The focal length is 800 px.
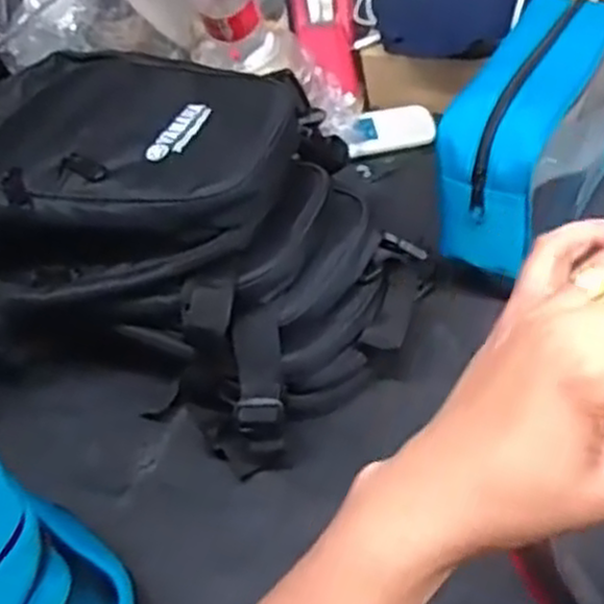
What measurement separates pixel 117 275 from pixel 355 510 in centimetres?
35.0

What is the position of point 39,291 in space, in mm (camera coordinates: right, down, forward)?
(-182, -7, 607)

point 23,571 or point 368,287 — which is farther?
point 368,287

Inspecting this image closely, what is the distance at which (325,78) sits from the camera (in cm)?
83.6

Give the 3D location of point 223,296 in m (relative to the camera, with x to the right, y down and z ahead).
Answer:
(-0.049, -0.003, 0.542)

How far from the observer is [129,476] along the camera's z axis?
62.0 centimetres

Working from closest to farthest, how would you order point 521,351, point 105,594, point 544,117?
1. point 521,351
2. point 105,594
3. point 544,117

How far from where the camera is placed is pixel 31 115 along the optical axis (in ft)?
2.136

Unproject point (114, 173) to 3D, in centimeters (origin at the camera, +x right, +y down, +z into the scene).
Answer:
(-12.1, -8.5, 56.4)

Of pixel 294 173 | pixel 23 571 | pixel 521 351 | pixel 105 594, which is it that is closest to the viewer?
pixel 521 351

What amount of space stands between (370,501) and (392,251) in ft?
1.153

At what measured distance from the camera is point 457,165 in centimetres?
58.4

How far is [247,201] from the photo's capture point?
1.800 ft

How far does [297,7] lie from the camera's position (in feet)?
2.913

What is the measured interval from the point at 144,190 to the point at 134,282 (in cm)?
6.9

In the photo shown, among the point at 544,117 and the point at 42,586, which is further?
the point at 544,117

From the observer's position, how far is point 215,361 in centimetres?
57.2

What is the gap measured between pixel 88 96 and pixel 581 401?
1.658 feet

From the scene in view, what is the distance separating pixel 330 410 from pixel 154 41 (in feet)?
1.563

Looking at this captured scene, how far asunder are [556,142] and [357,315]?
0.317 metres

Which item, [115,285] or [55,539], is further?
[115,285]

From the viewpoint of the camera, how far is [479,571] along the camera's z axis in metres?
0.475

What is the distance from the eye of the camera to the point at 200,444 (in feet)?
2.046
